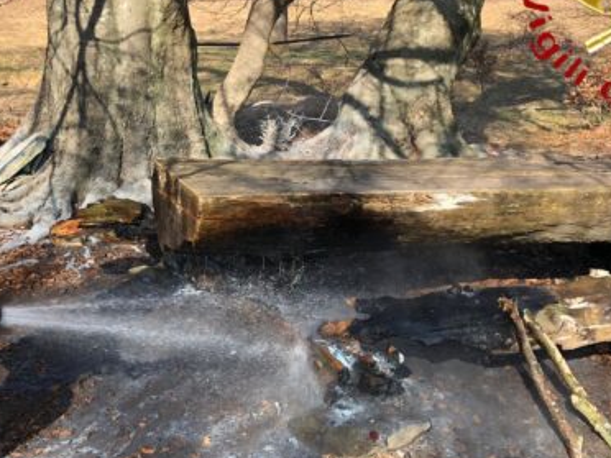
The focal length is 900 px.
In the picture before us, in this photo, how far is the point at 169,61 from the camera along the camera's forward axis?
7.62m

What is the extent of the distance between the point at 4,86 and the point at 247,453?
16.6 m

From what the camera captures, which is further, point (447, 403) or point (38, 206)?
point (38, 206)

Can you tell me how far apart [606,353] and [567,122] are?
9.94m

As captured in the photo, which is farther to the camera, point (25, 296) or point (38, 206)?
point (38, 206)

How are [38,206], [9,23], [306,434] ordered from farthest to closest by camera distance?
[9,23] > [38,206] > [306,434]

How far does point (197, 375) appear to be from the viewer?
15.7 feet

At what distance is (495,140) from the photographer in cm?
1317

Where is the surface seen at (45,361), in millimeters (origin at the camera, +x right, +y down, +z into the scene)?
(-1453, 744, 4912)

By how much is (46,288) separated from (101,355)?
4.05 feet

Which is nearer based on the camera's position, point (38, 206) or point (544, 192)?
point (544, 192)

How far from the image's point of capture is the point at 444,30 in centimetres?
867

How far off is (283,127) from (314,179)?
520 centimetres

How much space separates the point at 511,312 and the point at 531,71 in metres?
16.2

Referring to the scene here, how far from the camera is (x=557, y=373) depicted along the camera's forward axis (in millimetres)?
5054

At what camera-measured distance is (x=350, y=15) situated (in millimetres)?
29234

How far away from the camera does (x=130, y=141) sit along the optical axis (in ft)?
24.8

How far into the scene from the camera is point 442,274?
21.1 ft

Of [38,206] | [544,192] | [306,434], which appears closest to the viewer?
[306,434]

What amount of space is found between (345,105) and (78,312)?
417 cm

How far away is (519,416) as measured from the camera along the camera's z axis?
15.3 feet

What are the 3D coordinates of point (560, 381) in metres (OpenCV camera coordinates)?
(1.37, 0.83, 5.02)

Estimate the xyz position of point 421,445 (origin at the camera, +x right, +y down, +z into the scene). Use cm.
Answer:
(54, 102, 428)
